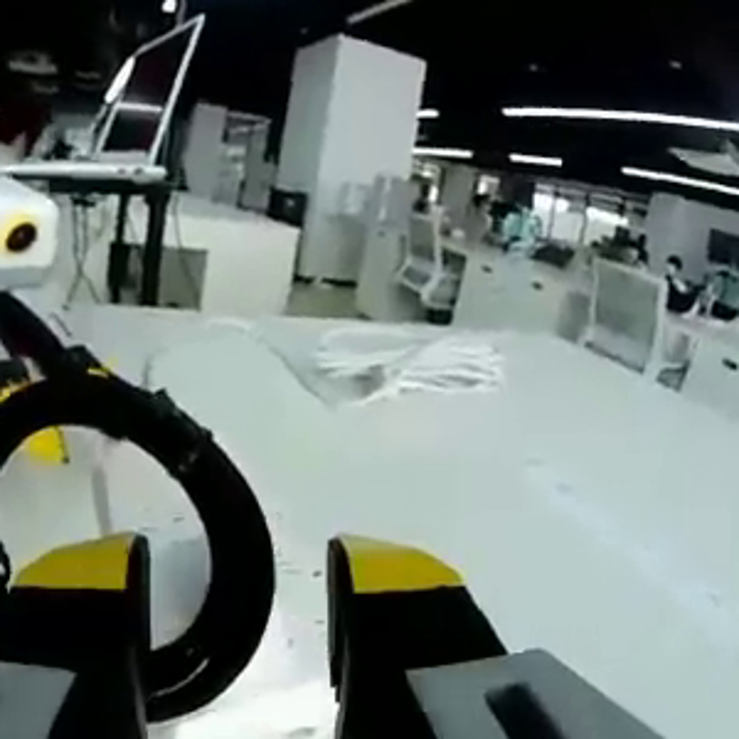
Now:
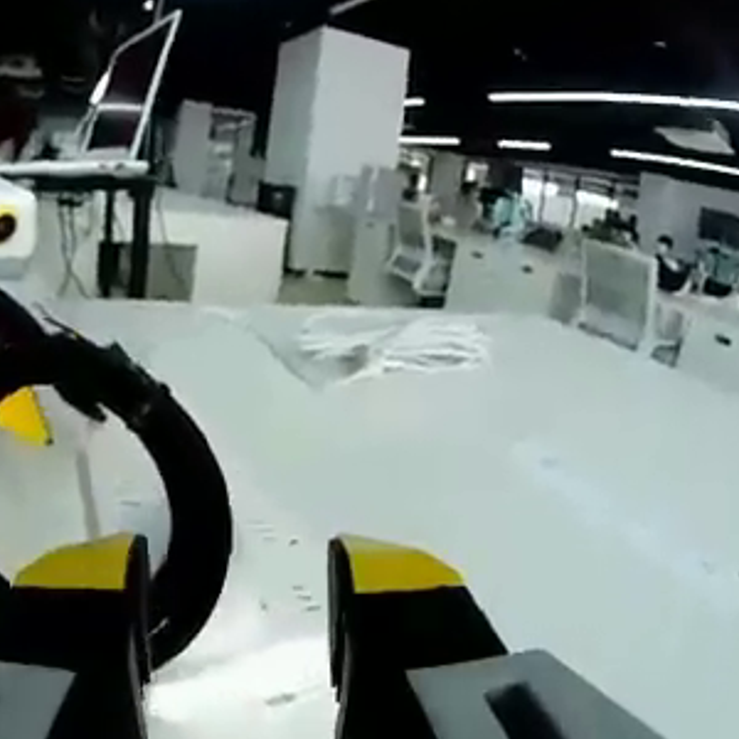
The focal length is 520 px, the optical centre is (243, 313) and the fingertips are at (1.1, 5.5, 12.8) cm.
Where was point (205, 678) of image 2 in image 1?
[227, 712]
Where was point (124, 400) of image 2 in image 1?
[165, 449]
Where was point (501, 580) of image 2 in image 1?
[513, 604]
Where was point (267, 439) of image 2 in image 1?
[281, 453]
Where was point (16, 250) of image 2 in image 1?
[35, 259]
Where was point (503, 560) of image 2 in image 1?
[514, 580]
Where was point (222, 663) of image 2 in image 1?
[246, 698]
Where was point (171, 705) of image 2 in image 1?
[191, 737]
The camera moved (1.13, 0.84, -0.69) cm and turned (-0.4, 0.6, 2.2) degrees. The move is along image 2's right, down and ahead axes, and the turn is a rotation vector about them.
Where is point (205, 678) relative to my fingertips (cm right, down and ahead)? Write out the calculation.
Same point in image 1: (227, 712)
Lens distortion: too large to triangulate
Depth ~ 17.1 cm
Right of the camera ~ -1.5 cm
Down from the camera ~ 14.7 cm
Offset = (right, down, depth) - fingertips = (-1.5, 14.7, 17.1) - (1.1, 5.5, 12.8) = (-2.6, 9.2, 4.3) cm
If I closed now, would that point be between the fingertips? no
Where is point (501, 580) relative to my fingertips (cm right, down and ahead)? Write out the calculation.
Same point in image 1: (513, 604)
Lens distortion: too large to triangulate
Depth ~ 23.4 cm
Right of the camera ~ 14.3 cm
Down from the camera ~ 14.7 cm
Offset = (right, down, depth) - fingertips = (14.3, 14.7, 23.4) - (1.1, 5.5, 12.8) = (13.2, 9.2, 10.6) cm
If I closed now, would that point be between the fingertips? no
